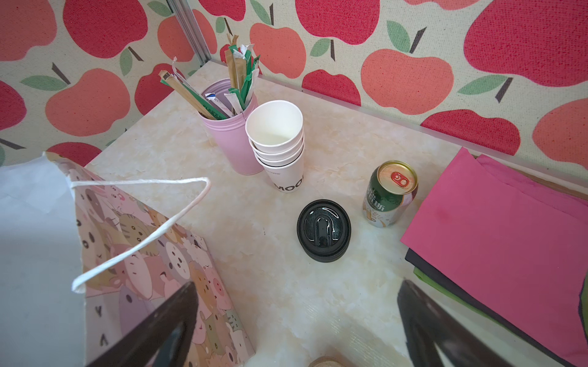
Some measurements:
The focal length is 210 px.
Input: How long is a straight line from the fingertips to the takeout coffee at (324, 230)? (Unit: cm)
Output: about 23.6 centimetres
